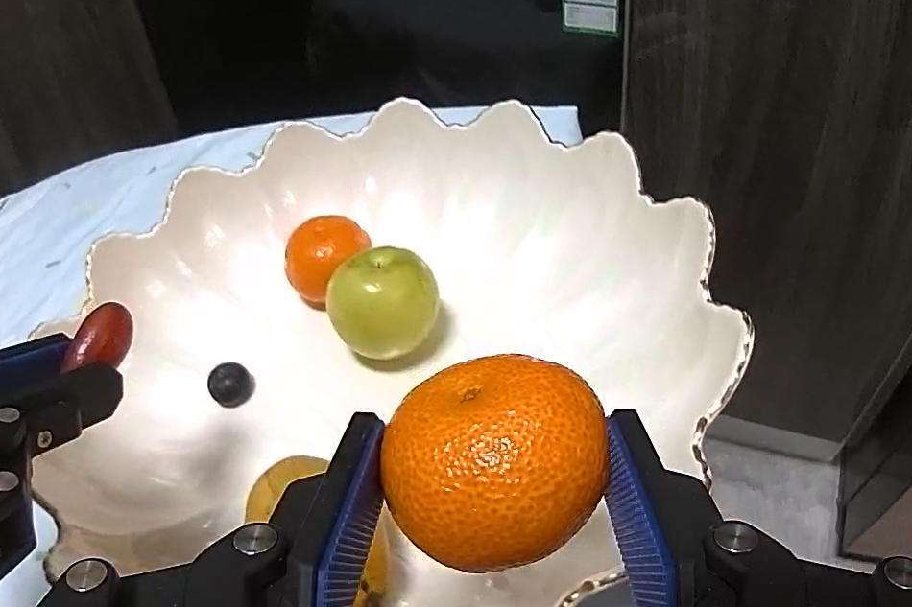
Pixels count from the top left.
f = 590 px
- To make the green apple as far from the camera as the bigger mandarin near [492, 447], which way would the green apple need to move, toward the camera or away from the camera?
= toward the camera
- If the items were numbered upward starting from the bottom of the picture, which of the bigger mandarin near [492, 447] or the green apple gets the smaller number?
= the bigger mandarin
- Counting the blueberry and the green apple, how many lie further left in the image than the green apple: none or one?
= one
